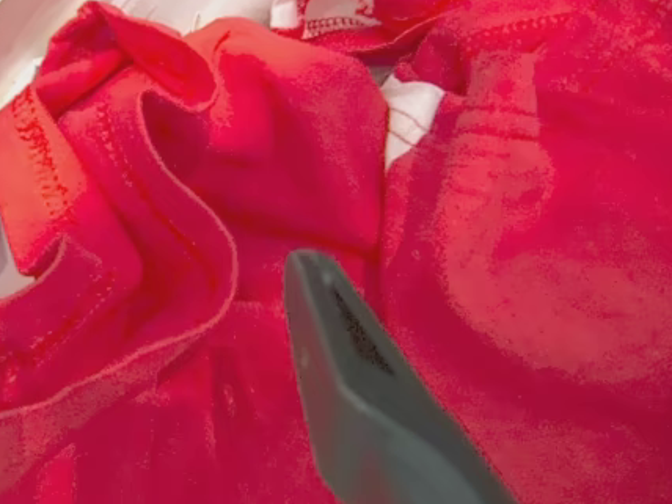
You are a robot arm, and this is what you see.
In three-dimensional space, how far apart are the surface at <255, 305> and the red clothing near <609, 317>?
84 mm.

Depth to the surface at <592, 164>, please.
206 mm.

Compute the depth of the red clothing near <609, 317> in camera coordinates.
190 mm.

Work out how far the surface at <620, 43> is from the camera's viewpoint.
210 mm.

